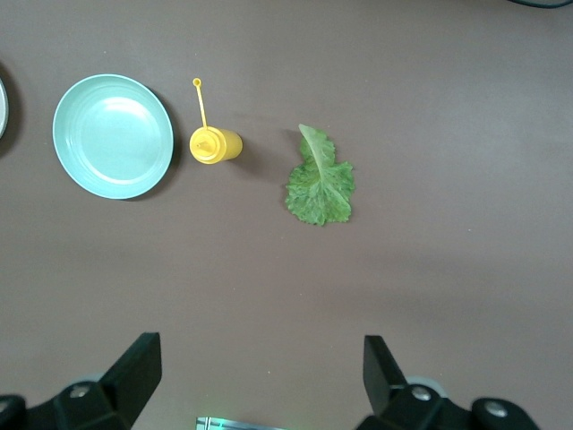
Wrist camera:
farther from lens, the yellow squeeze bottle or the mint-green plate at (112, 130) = mint-green plate
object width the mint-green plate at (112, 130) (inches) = 7.8
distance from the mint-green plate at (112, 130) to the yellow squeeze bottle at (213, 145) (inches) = 10.0
